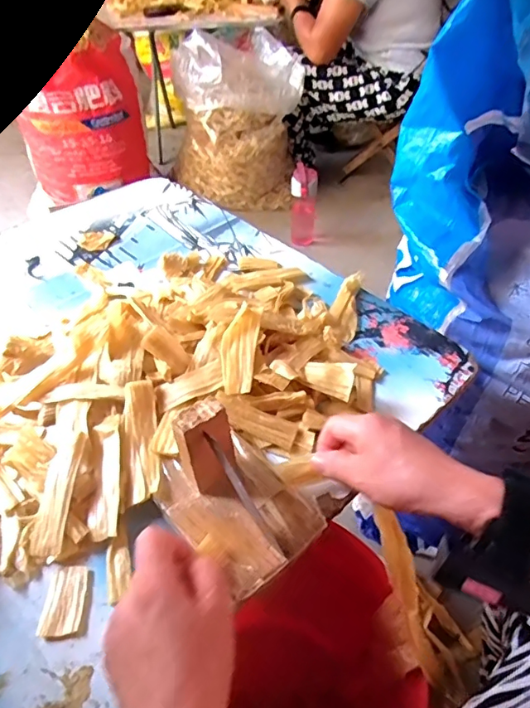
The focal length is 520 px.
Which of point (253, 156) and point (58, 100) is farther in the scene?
point (253, 156)

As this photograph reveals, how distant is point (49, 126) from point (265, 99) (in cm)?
55.7

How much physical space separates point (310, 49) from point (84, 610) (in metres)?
1.397

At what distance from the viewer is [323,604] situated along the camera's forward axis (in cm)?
75.1

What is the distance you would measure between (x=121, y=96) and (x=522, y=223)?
1.081m

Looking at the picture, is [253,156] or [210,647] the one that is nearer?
[210,647]

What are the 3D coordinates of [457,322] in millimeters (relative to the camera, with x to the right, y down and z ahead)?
(225, -36, 603)

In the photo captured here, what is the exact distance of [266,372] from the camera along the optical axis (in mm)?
468

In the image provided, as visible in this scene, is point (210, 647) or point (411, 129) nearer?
point (210, 647)

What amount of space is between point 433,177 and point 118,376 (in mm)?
395

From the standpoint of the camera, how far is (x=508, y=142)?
586 millimetres

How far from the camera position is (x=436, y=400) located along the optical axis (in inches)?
19.60

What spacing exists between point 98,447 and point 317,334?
24.3 cm

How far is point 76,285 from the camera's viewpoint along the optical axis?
604mm

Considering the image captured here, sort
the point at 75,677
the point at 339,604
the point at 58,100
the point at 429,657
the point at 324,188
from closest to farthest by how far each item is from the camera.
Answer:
the point at 75,677, the point at 429,657, the point at 339,604, the point at 58,100, the point at 324,188

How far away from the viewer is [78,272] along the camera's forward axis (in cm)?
62.5

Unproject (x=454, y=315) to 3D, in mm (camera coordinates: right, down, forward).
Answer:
(222, -45, 606)

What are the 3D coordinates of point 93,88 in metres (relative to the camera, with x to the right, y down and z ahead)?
(-0.414, -0.643, 1.250)

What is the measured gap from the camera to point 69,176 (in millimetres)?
1367

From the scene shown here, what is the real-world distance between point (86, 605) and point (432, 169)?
1.741 ft

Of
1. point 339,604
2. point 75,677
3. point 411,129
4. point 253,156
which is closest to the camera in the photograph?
point 75,677

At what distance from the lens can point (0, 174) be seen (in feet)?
5.901

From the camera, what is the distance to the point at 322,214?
1724 mm
